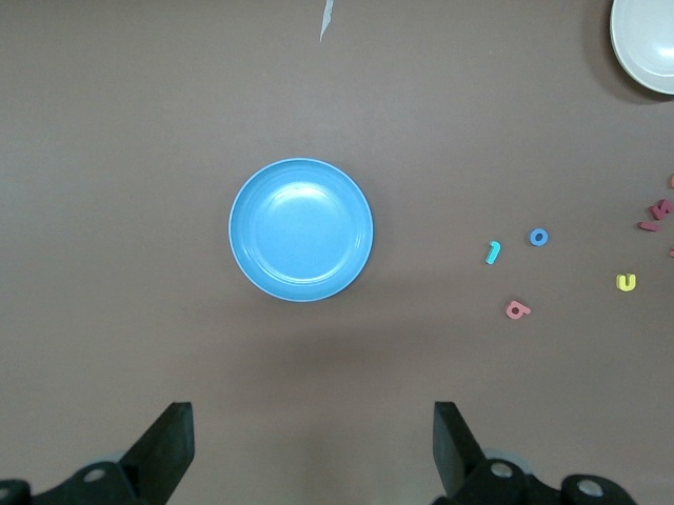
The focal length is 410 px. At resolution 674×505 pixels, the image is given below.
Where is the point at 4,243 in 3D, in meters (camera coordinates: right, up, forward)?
(-0.487, 0.020, 0.587)

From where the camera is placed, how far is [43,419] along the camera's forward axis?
0.63 metres

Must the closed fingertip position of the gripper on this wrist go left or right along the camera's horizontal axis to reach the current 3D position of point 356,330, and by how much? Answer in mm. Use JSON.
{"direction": "right", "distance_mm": 34}

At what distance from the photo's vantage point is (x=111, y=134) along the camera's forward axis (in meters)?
0.56

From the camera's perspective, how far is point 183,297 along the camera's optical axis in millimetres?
599

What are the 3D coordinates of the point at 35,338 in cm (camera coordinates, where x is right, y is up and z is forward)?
(-45.9, -12.2, 60.9)

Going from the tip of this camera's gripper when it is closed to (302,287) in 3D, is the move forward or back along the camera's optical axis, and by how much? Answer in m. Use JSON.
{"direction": "forward", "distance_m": 0.418}

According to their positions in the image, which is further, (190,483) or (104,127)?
(190,483)

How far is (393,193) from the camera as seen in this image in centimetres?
57.5

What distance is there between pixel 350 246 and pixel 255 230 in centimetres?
13.6

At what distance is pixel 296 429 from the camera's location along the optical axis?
0.63m

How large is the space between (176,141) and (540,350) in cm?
61.1

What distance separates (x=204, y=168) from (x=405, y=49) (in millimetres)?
319

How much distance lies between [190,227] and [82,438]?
1.249 ft

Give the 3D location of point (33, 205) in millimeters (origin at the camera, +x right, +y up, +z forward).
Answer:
(-439, 74, 578)

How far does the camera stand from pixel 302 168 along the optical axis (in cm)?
55.9

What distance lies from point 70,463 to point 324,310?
47.7 cm

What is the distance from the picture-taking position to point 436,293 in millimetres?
597

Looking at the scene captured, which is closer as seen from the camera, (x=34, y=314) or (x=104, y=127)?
(x=104, y=127)

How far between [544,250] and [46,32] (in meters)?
0.75

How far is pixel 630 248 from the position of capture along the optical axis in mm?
586

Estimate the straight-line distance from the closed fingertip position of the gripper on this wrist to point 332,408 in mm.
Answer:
491

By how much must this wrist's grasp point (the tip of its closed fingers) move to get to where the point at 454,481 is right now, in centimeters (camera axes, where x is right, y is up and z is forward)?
(4.5, -0.6, -4.1)

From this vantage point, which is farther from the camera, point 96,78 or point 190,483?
point 190,483

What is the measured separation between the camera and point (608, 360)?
2.007 feet
